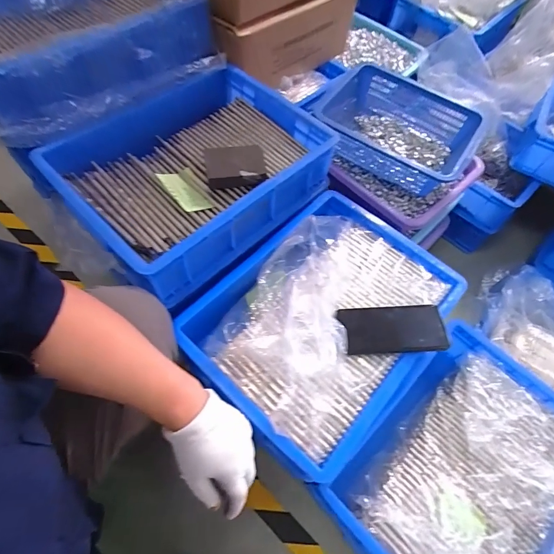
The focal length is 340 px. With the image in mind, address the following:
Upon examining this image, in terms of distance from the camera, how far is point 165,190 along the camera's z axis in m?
0.546

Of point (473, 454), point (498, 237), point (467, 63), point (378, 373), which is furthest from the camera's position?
point (498, 237)

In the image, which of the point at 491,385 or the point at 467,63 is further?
the point at 467,63

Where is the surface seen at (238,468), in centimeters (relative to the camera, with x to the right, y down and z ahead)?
(-4.0, 20.0, 35.5)

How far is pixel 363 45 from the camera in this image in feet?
3.392

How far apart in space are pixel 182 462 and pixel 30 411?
158mm

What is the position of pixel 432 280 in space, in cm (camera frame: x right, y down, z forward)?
(26.9, 0.6, 59.2)

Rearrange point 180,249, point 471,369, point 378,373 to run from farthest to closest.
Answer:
point 471,369 → point 378,373 → point 180,249

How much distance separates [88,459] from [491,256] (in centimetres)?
122.6

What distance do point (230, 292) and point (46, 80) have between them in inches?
15.87

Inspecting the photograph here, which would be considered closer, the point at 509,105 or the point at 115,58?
the point at 115,58

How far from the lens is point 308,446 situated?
1.499 feet

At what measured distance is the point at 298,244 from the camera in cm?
61.1

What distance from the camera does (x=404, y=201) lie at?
0.739 meters

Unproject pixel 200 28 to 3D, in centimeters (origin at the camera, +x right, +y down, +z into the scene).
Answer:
(-13.2, -42.5, 58.5)

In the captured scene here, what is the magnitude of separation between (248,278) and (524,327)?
613 mm

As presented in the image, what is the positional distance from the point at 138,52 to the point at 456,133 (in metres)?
0.660

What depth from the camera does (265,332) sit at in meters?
0.515

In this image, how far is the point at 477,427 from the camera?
0.577 m

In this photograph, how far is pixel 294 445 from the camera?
443 mm

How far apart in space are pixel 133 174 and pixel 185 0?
0.291 m

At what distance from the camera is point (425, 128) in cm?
81.6

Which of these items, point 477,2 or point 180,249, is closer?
point 180,249
